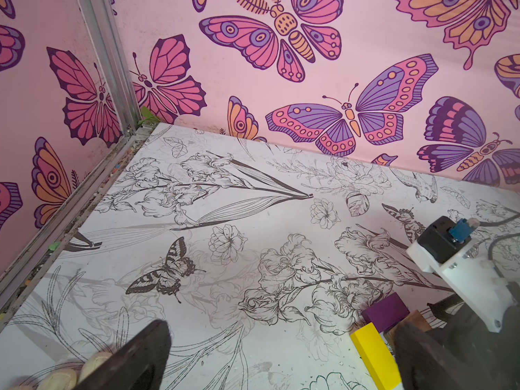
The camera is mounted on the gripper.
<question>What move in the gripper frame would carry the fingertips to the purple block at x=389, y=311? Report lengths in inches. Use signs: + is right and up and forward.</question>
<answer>[5.6, -6.7, 6.0]</answer>
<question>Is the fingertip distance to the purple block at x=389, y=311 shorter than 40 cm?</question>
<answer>Yes</answer>
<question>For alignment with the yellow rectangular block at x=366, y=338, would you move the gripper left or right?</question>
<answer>right</answer>
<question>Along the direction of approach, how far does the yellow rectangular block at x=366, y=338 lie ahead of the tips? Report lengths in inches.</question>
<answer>4.7</answer>
